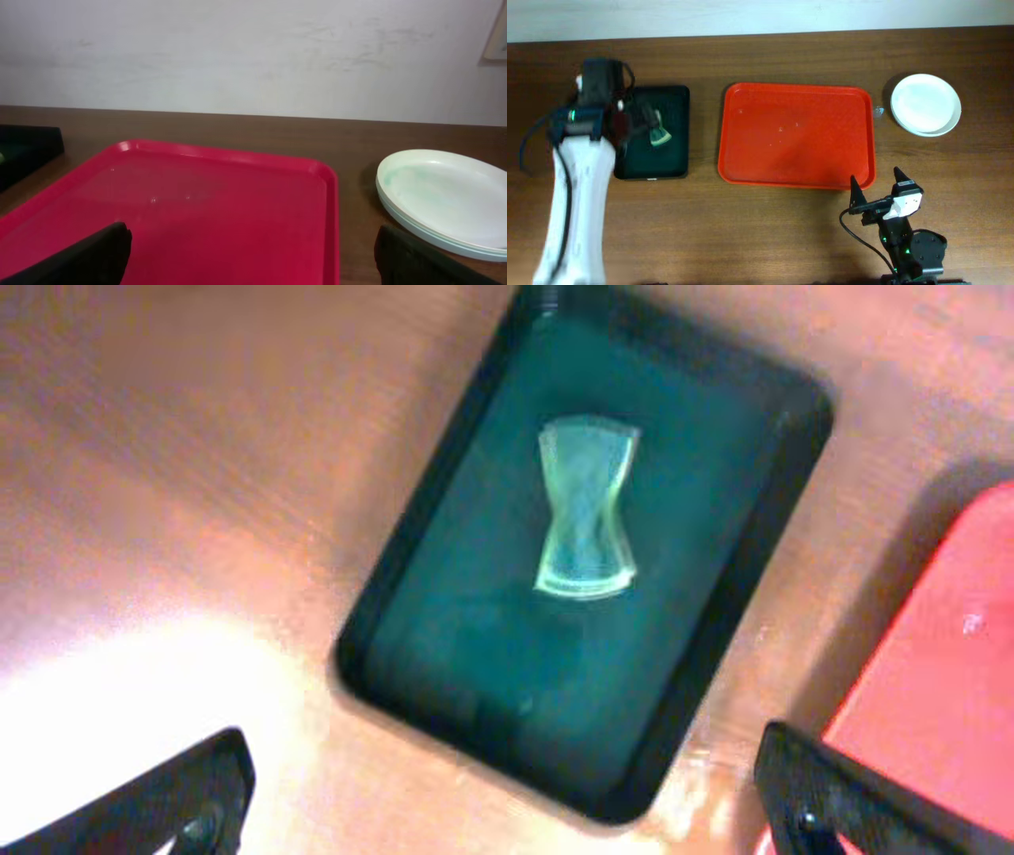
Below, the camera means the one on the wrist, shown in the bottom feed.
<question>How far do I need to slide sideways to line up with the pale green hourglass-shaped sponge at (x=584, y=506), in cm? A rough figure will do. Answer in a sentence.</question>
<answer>In the left-right direction, the pale green hourglass-shaped sponge at (x=584, y=506) is displaced from the claw by 4 cm to the right.</answer>
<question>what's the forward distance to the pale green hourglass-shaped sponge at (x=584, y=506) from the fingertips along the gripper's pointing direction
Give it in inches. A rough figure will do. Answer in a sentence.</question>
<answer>The remaining forward travel before the fingers are even with the pale green hourglass-shaped sponge at (x=584, y=506) is 8 in.</answer>
